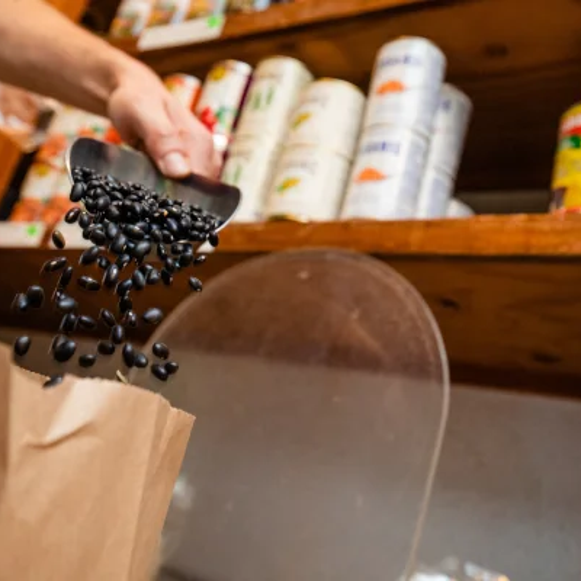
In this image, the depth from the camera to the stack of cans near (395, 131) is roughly 109.7 centimeters.
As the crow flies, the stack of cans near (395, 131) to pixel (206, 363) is 30.0 centimeters.
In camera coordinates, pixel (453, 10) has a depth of 114.3 centimeters.
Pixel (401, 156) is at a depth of 108.6 centimeters.
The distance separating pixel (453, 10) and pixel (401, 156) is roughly 17.9 centimeters.
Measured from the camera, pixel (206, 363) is 110.7 centimeters away.
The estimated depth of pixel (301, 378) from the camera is 109.5 centimeters.
